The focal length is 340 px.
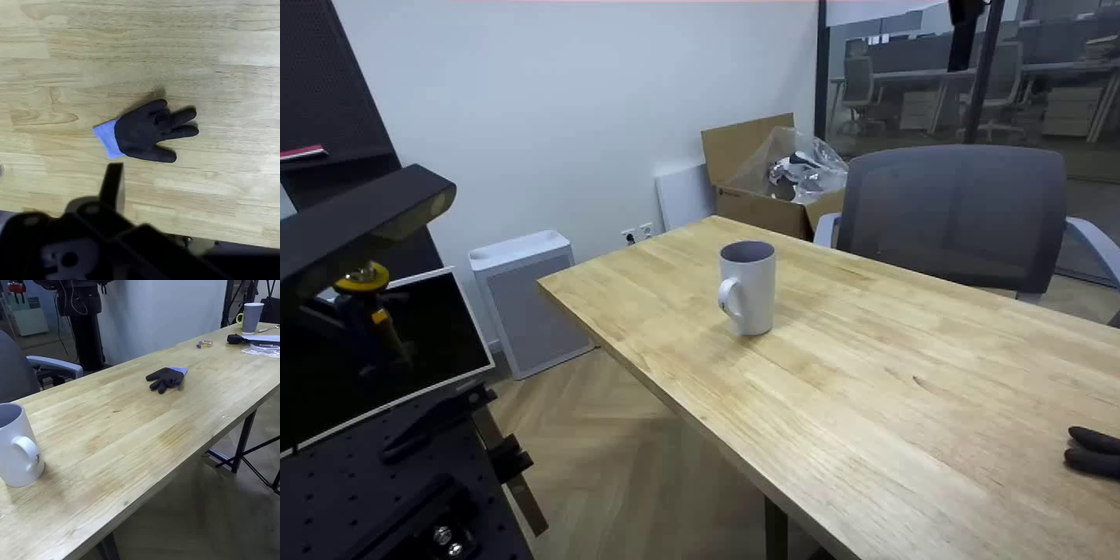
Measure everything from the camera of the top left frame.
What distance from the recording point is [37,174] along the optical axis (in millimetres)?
746

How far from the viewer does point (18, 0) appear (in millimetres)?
554

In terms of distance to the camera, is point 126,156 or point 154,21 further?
point 126,156

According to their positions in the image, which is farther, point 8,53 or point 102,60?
point 8,53

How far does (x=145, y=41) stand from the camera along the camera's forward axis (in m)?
0.533

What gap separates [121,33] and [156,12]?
6.6cm

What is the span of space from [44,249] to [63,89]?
0.537 meters

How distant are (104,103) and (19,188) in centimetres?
32.0

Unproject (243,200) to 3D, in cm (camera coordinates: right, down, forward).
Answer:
(19.7, 11.4, 64.2)

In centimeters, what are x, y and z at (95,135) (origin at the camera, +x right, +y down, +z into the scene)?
(-8.3, -0.8, 65.1)

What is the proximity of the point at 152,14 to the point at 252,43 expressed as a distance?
154 mm

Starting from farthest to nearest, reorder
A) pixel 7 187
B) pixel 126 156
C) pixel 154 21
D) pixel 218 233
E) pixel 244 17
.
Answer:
pixel 7 187 → pixel 218 233 → pixel 126 156 → pixel 154 21 → pixel 244 17

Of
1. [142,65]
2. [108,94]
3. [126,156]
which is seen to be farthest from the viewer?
[126,156]

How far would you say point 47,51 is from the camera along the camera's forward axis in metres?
0.586

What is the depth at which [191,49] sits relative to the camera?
52.1 centimetres

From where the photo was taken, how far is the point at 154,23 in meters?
0.515

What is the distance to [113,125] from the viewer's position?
0.622m

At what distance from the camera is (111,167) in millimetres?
149

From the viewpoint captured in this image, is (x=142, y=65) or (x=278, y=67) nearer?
(x=278, y=67)

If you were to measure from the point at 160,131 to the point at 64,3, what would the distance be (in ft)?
0.837

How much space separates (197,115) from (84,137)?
0.224 meters

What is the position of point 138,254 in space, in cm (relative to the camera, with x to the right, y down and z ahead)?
(0.0, 2.9, 8.7)

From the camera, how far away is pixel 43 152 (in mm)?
708
